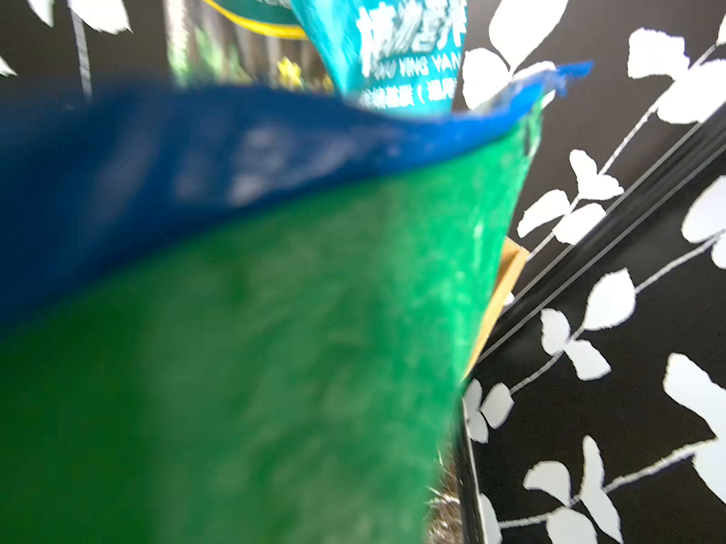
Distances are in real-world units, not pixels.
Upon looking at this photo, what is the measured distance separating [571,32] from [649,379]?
1.443 feet

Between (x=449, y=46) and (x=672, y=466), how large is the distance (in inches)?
20.05

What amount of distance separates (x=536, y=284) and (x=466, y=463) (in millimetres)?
388

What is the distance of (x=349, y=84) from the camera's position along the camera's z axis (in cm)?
19.1

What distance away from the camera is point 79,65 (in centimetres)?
46.3

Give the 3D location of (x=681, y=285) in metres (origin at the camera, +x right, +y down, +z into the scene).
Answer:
(0.433, 0.018, 0.443)

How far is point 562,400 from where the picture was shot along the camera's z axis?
540 mm

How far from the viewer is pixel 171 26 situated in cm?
17.6

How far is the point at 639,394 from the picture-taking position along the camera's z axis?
0.442m

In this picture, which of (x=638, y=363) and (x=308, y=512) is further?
(x=638, y=363)

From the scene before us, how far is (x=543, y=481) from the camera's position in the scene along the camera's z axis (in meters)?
0.522

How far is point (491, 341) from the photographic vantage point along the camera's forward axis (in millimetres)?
743

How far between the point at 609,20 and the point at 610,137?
0.145m

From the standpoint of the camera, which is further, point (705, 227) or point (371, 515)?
point (705, 227)

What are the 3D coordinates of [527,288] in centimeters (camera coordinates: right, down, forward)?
(34.4, 3.4, 66.6)

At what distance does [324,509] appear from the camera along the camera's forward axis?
6.7cm

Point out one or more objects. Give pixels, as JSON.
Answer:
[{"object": "green bag", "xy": [243, 353]}]

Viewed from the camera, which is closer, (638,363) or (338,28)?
(338,28)
